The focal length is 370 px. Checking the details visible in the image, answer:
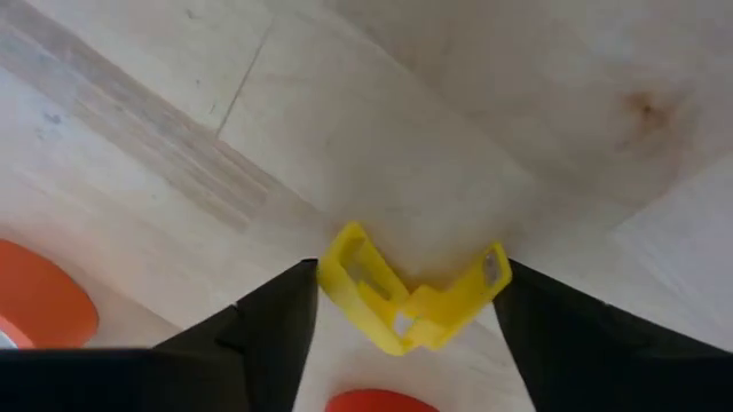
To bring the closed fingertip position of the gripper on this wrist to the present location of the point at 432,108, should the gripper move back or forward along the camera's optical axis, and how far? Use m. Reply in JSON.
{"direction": "back", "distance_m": 0.022}

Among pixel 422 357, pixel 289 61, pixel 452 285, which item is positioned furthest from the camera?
pixel 422 357

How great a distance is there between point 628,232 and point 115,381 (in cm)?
10.7

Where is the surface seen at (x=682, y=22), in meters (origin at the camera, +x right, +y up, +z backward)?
(0.059, 0.035, -0.070)

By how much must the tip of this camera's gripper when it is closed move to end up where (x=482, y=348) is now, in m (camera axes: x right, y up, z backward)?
(0.027, -0.027, -0.012)

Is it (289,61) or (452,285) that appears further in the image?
(452,285)

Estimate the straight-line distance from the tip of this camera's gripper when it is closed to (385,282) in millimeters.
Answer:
6

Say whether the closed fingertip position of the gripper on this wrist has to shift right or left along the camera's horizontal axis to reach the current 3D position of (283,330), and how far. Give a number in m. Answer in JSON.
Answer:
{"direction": "left", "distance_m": 0.028}

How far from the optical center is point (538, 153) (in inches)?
3.42

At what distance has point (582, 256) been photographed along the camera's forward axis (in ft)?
0.321

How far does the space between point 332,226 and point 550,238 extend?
0.060 m

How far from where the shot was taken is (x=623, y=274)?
9.8 cm

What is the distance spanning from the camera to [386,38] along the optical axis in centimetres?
8.1

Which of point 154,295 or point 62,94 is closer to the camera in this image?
point 62,94

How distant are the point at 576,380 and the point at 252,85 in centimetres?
9.6

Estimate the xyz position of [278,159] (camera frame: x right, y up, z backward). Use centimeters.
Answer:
(-2.4, 1.4, -10.2)

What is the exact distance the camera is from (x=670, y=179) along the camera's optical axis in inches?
3.30

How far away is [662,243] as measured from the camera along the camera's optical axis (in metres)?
0.092

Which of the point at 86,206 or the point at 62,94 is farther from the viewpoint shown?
the point at 86,206

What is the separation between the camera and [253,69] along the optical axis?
3.57 inches

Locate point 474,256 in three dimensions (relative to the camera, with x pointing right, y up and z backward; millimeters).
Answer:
(30, -14, -105)

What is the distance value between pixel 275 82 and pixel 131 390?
7.4 centimetres

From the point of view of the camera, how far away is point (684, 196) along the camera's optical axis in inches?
3.35

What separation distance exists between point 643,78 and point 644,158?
1.8 centimetres

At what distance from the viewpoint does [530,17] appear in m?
0.074

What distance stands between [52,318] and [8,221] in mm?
41

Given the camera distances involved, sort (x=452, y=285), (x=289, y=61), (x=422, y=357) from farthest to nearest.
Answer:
(x=422, y=357)
(x=452, y=285)
(x=289, y=61)
